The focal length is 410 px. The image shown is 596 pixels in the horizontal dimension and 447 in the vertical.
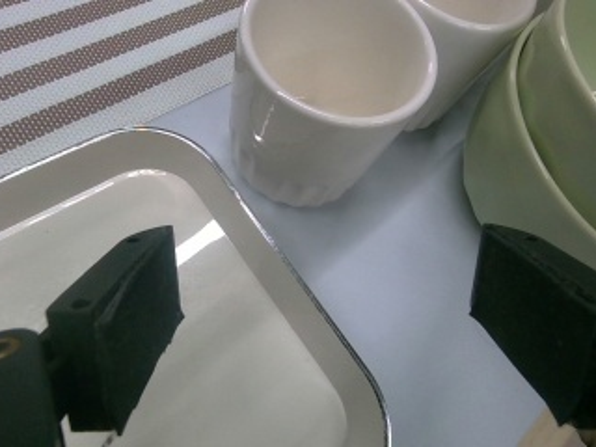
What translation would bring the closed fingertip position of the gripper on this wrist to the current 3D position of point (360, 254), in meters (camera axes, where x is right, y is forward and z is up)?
(0.020, 0.061, -0.006)

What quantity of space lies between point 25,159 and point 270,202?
0.327 feet

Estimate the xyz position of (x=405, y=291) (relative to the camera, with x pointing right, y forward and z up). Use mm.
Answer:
(45, 173, -29)

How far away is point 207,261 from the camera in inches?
6.06

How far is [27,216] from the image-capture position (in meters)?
0.143

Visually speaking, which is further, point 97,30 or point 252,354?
point 97,30

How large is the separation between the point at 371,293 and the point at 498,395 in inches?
2.61

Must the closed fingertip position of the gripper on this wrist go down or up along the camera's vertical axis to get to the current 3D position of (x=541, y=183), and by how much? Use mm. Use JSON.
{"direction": "up", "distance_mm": 20}

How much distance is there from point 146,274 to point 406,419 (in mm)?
123

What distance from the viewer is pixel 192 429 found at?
0.134 metres

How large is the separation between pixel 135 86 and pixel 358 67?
0.325 feet

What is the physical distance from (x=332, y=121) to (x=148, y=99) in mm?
103

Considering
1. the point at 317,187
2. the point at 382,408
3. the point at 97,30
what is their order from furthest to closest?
the point at 97,30, the point at 317,187, the point at 382,408

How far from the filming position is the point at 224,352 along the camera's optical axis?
14.4 cm

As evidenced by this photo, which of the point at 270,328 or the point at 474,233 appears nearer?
the point at 270,328

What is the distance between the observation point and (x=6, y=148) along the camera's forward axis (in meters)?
0.157

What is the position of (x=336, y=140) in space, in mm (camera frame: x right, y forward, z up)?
(11, 122, 25)

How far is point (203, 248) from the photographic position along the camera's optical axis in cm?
15.5

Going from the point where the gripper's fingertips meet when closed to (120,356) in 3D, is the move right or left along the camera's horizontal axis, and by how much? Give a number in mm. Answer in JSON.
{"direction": "left", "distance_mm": 37}

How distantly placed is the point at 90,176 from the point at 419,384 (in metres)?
0.150

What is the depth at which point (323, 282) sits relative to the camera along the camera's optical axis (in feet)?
0.546

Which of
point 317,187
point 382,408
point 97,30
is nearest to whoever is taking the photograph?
point 382,408

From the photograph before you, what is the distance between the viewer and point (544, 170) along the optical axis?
5.09 inches

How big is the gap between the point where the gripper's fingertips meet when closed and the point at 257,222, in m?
0.039

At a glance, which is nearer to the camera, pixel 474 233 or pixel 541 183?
pixel 541 183

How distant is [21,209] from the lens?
0.139 m

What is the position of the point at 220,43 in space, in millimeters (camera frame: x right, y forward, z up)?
(-38, 198, 89)
